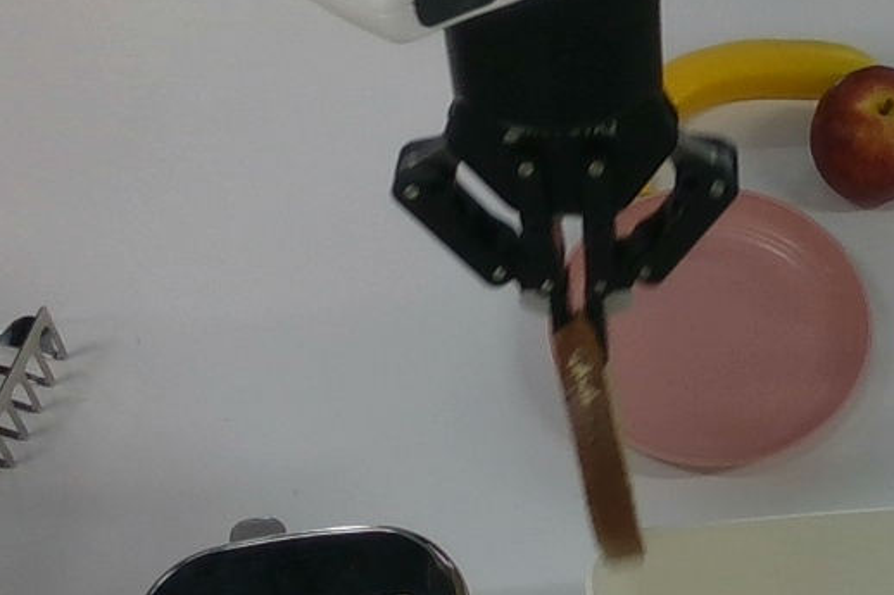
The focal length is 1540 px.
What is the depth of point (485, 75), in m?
0.51
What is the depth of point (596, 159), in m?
0.55
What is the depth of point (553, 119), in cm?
51.5
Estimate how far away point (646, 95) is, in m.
0.53
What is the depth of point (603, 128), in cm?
54.8
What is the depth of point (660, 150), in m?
0.56
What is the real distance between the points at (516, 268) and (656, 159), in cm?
7.7
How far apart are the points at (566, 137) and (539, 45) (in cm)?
5.7
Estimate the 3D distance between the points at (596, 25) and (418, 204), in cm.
11.2
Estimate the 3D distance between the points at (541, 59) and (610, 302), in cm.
13.0
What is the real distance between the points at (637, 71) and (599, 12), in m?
0.03
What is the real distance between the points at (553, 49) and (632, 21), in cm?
2.8
